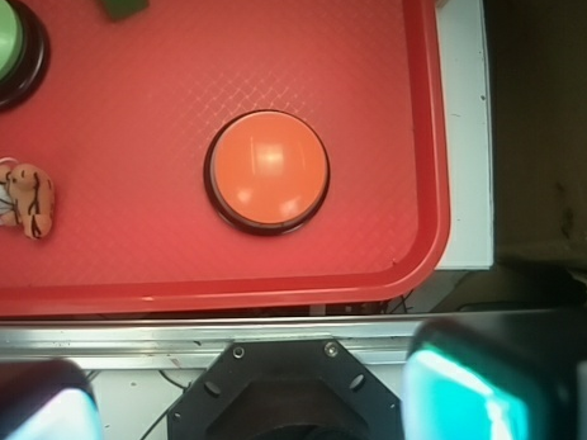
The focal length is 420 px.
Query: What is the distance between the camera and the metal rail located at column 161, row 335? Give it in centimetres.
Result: 26.7 cm.
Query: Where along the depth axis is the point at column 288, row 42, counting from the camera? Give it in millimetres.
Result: 301 mm or so.
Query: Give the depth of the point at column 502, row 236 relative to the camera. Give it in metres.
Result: 0.321 m or so.
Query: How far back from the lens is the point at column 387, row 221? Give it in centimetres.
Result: It's 29.9 cm away.
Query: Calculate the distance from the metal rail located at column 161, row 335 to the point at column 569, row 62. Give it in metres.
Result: Estimated: 0.333 m.
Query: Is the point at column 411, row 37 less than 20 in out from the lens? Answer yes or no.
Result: Yes.
